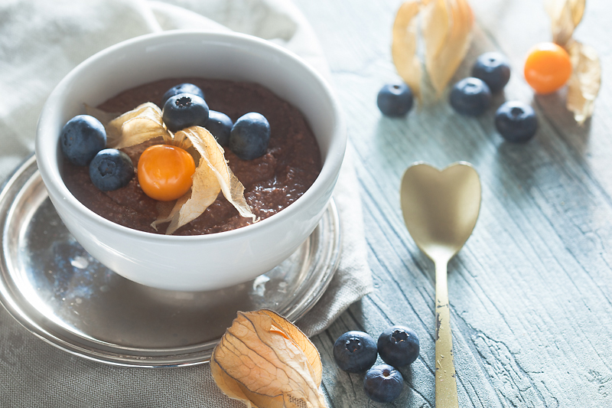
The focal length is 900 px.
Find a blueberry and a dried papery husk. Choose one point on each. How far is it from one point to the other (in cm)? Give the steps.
Blueberry: at (82, 139), depth: about 31.0 cm
Dried papery husk: at (190, 141), depth: about 31.4 cm
Difference across the image: about 3.7 cm
Depth difference = 31.4 - 31.0 = 0.4 cm
Distance = sqrt(difference across the image^2 + depth difference^2) = sqrt(3.7^2 + 0.4^2) = 3.7 cm
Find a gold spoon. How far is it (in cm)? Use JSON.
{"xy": [441, 242], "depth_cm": 35.2}
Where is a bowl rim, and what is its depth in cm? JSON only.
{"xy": [219, 236], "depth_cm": 28.5}
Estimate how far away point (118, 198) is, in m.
0.307
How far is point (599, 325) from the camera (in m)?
0.333
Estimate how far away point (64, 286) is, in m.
0.329
